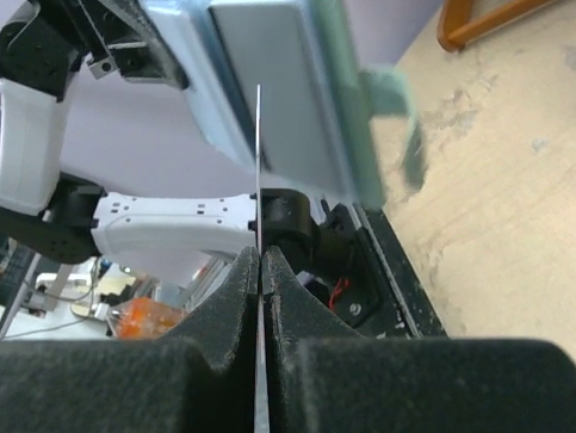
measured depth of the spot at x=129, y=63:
28.7cm
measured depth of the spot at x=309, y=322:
8.6cm
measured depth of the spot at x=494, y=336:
41.6cm
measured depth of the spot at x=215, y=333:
7.9cm
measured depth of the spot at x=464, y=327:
44.7cm
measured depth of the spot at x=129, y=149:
81.5cm
